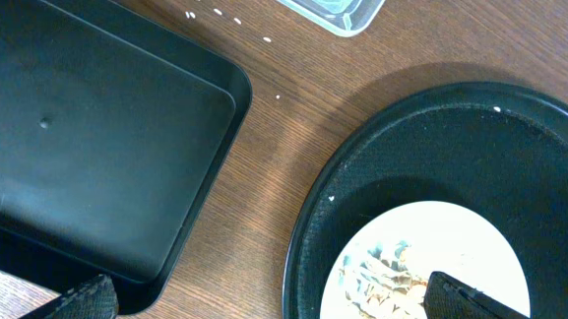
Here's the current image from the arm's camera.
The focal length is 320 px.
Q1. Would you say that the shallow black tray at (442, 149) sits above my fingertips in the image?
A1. yes

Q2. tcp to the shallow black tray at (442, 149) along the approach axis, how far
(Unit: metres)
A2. ~0.200m

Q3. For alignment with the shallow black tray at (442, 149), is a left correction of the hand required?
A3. no

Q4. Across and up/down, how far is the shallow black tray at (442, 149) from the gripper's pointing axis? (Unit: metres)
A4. 0.153m right / 0.031m down

